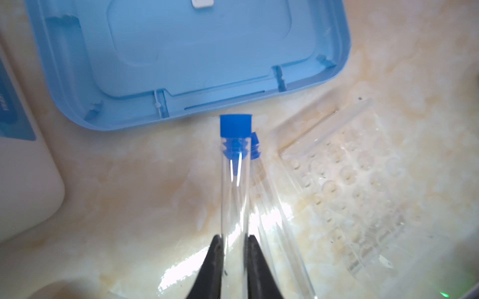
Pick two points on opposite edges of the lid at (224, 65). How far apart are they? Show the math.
Actual span: about 24.1 cm
Endpoints: (43, 65), (344, 65)
Span in the image = 344 - 43 = 301 px
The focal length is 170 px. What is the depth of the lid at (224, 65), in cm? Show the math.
Distance from the camera = focal length * actual span / span in the image = 170 * 24.1 / 301 = 13.6 cm
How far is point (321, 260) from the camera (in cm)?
15.8
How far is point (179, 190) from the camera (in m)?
0.143
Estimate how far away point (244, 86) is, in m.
0.148
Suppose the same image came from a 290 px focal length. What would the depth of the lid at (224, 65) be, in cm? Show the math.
Distance from the camera = focal length * actual span / span in the image = 290 * 24.1 / 301 = 23.2 cm
